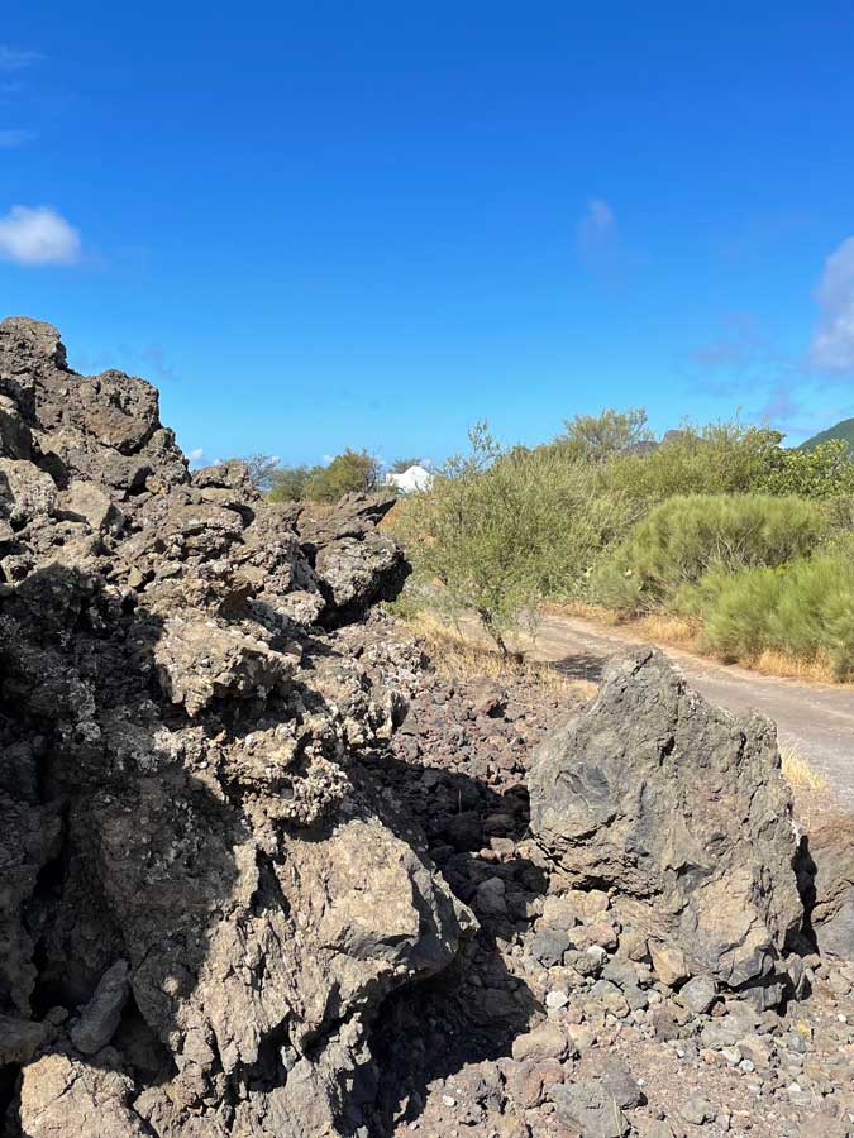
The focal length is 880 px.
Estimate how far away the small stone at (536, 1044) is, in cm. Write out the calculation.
Opposite edges: (511, 1046), (569, 1042)
Actual size ≈ 28.2 cm
Apparent size = √((569 - 511)² + (1046 - 1042)²) = 58 px
Depth = focal length × actual size / apparent size = 880 × 28.2 / 58 = 427.9 cm
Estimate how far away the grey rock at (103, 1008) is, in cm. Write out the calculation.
Opposite edges: (128, 965), (80, 1053)
Actual size ≈ 36.2 cm
Apparent size = √((128 - 80)² + (1053 - 965)²) = 100 px
Depth = focal length × actual size / apparent size = 880 × 36.2 / 100 = 318.6 cm
